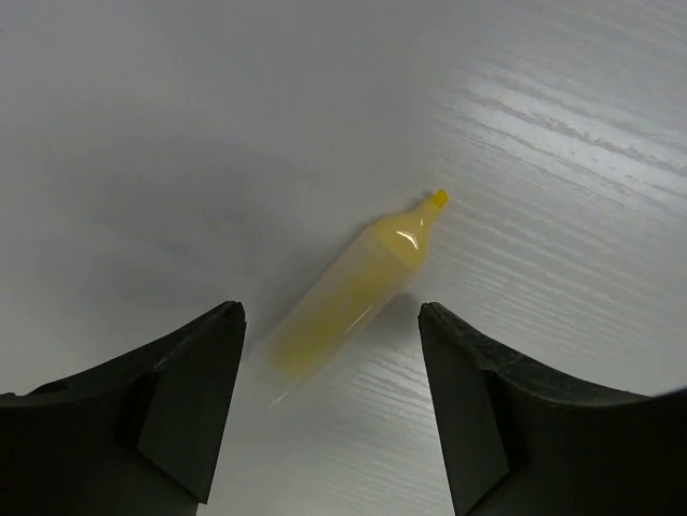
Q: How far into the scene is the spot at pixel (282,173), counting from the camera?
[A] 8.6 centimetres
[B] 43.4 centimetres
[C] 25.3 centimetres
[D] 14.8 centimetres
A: D
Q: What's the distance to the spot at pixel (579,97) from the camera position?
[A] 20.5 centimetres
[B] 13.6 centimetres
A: B
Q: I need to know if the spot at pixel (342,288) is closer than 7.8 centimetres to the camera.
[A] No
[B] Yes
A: A
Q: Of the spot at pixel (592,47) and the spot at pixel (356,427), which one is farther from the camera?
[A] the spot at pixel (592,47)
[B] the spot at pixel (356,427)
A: B
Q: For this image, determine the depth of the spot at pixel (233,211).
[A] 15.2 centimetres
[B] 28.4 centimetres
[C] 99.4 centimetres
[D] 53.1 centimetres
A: A
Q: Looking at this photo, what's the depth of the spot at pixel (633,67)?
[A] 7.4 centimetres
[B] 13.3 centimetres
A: B
